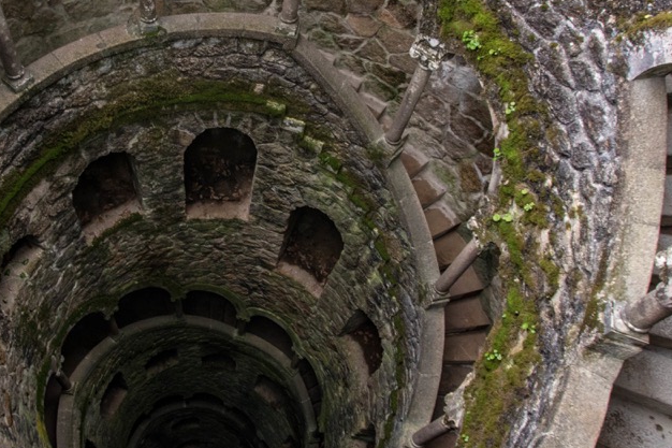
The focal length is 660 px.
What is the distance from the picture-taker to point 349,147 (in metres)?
9.88

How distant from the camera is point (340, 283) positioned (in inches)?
453

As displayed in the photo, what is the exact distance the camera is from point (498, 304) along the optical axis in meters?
8.40

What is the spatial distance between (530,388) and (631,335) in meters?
1.22

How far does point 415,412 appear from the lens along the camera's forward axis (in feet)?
28.4

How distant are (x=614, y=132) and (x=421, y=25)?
8.37 feet

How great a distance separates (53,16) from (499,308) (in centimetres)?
718

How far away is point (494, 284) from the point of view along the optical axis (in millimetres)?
8800

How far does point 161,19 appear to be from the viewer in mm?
8850

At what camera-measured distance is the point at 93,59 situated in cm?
843

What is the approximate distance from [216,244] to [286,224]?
1569mm

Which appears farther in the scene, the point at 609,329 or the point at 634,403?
the point at 634,403

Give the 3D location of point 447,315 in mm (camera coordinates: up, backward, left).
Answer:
(-1278, -9890, -1524)

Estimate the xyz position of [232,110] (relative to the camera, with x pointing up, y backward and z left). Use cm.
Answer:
(179, -1013, 164)

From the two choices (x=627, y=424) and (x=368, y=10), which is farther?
(x=368, y=10)

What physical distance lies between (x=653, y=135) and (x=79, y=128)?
274 inches

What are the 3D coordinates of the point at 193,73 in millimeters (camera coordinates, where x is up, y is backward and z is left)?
(2264, -9610, 2148)

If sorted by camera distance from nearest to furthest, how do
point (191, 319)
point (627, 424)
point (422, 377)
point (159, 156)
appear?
point (627, 424)
point (422, 377)
point (159, 156)
point (191, 319)

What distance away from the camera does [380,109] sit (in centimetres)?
1032

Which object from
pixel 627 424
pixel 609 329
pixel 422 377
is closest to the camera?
pixel 609 329

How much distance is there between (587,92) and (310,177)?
16.7 ft

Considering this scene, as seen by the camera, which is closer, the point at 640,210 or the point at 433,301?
the point at 640,210

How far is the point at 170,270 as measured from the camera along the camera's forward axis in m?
12.7
